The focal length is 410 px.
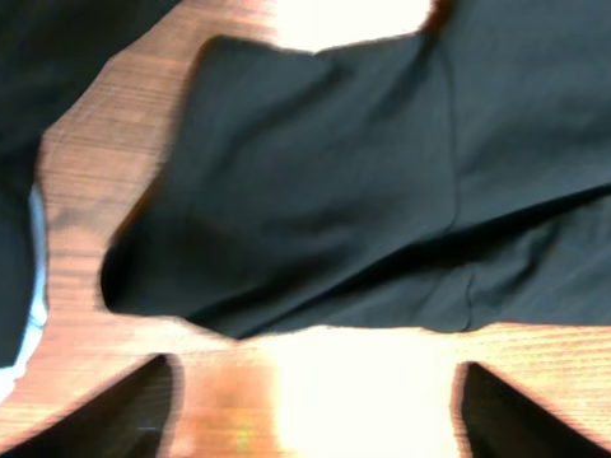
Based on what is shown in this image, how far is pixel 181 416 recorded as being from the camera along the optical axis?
0.24 meters

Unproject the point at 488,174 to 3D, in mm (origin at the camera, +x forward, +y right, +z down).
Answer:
(179, 81, -24)

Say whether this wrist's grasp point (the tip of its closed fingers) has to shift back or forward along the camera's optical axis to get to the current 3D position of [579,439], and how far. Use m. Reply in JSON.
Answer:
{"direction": "back", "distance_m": 0.037}

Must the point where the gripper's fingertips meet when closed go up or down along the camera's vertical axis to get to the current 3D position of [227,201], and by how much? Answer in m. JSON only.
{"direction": "up", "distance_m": 0.045}

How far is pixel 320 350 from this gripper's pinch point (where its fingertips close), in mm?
134

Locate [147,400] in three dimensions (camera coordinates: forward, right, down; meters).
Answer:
(0.083, -0.032, 0.034)

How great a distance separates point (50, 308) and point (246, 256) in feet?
0.31

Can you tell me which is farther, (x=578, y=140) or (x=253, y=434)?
(x=253, y=434)

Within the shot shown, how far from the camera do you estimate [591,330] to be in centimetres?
24.3

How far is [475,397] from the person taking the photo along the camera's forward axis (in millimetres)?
88

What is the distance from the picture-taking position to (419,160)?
17.5 cm

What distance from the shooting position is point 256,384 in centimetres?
23.3

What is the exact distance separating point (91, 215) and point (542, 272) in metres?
0.20

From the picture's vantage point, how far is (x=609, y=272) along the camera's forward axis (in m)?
0.20

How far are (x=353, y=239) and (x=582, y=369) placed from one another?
0.646 feet

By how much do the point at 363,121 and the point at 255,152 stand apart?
0.04 metres

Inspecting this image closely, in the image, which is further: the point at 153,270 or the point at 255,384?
the point at 255,384

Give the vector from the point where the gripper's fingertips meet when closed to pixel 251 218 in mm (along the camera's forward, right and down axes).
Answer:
(84, -26, -39)

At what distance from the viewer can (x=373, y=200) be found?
179 mm

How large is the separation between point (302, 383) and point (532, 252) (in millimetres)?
141

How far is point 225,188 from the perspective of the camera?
0.565 ft

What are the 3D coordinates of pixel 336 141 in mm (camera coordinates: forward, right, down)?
(168, 13, -35)

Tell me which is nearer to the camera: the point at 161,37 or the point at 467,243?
the point at 161,37

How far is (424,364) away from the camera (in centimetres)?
24.0

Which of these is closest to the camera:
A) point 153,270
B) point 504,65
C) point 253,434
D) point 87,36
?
point 87,36

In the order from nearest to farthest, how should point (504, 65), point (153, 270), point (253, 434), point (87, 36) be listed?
point (87, 36) < point (504, 65) < point (153, 270) < point (253, 434)

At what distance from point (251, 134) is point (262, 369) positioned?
5.17 inches
